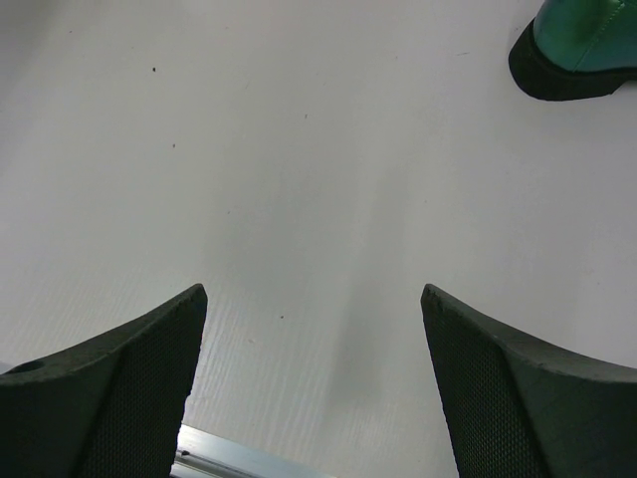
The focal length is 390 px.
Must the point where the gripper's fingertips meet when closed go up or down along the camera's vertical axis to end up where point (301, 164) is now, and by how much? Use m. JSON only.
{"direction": "up", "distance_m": 0.084}

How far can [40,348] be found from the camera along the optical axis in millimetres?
286

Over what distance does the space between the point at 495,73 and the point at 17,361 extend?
461 mm

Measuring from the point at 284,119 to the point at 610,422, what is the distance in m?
0.327

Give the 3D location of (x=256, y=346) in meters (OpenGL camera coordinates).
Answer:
(-0.044, -0.077, -0.284)

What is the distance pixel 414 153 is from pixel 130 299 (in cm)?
25.7

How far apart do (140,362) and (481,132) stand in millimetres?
329

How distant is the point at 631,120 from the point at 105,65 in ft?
1.584

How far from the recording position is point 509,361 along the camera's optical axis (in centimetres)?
8.1

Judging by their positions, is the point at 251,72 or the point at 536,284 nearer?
the point at 536,284

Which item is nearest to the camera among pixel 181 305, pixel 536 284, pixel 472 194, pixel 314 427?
pixel 181 305

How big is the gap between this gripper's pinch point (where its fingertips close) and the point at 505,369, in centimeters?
7.9

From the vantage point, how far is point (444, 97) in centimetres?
34.9

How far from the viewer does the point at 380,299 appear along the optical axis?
0.962ft

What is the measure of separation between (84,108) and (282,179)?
198 millimetres

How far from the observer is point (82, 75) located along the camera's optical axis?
364 millimetres

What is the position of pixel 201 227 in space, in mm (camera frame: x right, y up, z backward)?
(-93, 10, -313)

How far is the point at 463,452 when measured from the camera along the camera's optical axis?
108 millimetres

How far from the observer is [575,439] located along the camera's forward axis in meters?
0.061

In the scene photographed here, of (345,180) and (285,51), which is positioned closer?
(345,180)

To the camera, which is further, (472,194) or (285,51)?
(285,51)

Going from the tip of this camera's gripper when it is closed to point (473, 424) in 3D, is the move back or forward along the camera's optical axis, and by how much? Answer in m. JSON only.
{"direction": "back", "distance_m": 0.048}

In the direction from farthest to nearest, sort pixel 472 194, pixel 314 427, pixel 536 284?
pixel 472 194
pixel 536 284
pixel 314 427

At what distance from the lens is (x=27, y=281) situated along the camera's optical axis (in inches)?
11.90

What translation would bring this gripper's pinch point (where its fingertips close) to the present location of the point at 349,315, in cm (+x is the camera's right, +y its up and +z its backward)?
(2.7, -3.5, -14.1)

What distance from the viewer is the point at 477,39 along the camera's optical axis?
0.369m

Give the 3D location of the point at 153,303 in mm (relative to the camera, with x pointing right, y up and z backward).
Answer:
(-124, -48, -295)
